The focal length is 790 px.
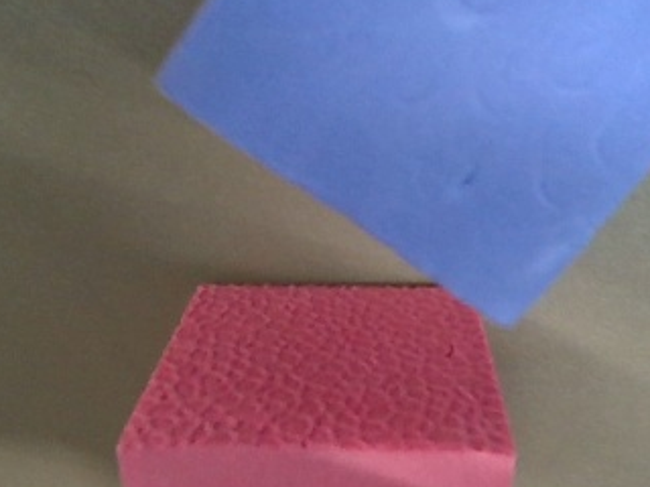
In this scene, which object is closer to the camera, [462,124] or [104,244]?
[462,124]

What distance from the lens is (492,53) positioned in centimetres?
9.5

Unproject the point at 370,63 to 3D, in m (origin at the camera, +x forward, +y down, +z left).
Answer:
(0.096, -0.022, -0.006)

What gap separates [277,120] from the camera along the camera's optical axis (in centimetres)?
9.9

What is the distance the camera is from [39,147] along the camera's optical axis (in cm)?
16.4

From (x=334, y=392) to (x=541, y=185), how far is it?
48mm

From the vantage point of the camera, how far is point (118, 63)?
157 millimetres

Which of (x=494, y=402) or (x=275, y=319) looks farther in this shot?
(x=275, y=319)

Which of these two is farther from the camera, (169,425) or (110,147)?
(110,147)

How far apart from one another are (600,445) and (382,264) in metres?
0.069

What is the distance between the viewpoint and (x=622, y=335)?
0.560 ft

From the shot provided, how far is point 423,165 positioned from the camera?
0.100 metres

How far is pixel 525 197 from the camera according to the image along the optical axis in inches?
3.97

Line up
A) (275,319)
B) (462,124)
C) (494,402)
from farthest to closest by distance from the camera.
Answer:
(275,319) → (494,402) → (462,124)

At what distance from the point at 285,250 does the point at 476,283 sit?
0.230 feet

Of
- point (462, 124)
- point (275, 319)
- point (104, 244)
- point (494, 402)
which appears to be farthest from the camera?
point (104, 244)

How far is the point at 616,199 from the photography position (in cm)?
10.0

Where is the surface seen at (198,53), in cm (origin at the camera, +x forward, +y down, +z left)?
(9.7, -2.3, 1.5)

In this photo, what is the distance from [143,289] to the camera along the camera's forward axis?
0.174 meters

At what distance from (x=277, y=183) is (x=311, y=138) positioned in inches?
2.53

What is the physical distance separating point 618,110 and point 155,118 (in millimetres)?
96

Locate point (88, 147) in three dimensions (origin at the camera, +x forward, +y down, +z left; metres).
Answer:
(0.164, -0.020, 0.048)

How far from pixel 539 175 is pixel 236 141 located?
0.039m
